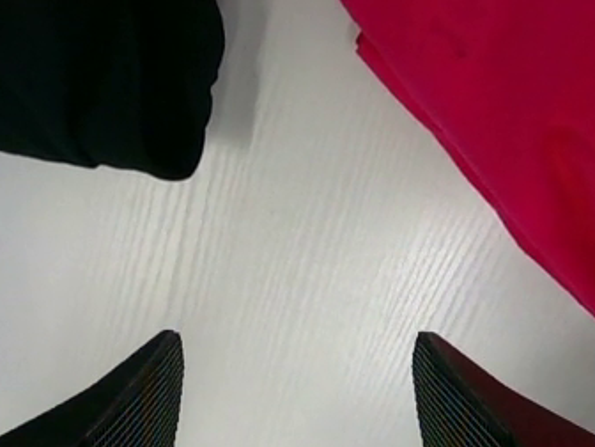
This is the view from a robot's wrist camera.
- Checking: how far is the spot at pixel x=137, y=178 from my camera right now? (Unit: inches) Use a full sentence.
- From the viewpoint of this photo, the spot at pixel x=137, y=178 is 13.3 inches away.
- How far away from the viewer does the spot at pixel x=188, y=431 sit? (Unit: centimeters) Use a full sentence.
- Looking through the camera, the spot at pixel x=188, y=431 is about 37.0 centimeters away.
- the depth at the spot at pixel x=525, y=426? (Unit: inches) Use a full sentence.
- The z-distance from the camera to the spot at pixel x=525, y=426 is 3.6 inches.
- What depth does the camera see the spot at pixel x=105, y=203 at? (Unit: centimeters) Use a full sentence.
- From the lens, the spot at pixel x=105, y=203 is about 34.4 centimeters away.
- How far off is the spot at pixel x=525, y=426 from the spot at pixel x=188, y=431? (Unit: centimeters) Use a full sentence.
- In the real scene, the spot at pixel x=188, y=431 and the spot at pixel x=525, y=426 are separated by 30.3 centimeters, point to point.
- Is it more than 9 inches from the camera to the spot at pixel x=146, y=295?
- yes
